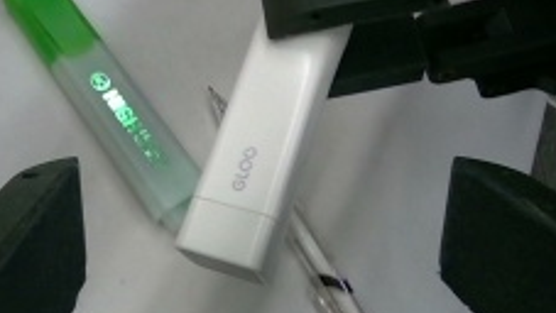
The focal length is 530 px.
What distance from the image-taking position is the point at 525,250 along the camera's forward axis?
0.084 meters

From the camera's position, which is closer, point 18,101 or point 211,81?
point 18,101

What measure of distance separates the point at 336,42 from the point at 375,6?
0.013 meters

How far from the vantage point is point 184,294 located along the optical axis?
0.195m

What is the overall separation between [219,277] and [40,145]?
0.282 feet

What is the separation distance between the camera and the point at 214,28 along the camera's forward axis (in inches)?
9.78

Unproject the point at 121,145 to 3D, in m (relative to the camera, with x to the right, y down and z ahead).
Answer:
(-0.060, -0.004, 0.196)

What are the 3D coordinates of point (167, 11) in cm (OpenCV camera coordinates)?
(-5.2, -6.8, 24.3)

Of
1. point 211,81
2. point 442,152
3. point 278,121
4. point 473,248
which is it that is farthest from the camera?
point 442,152

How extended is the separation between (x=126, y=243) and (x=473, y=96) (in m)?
0.195

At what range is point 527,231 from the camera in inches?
3.28

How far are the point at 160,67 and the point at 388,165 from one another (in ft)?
0.371

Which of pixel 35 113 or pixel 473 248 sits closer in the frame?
pixel 473 248

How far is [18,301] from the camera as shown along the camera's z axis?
0.232 ft

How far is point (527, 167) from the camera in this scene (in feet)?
0.926

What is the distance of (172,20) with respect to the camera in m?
0.242

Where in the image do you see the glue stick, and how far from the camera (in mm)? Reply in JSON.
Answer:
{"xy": [253, 152], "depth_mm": 117}

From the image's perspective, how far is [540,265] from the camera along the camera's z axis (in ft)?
0.266
